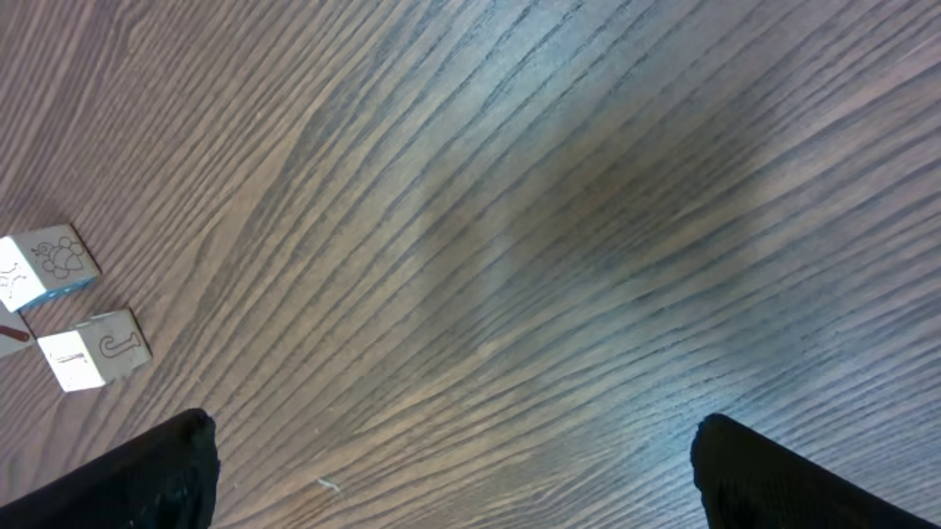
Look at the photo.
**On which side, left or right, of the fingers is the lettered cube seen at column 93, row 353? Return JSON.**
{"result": "left"}

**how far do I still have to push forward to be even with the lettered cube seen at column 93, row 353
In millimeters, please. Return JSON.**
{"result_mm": 120}

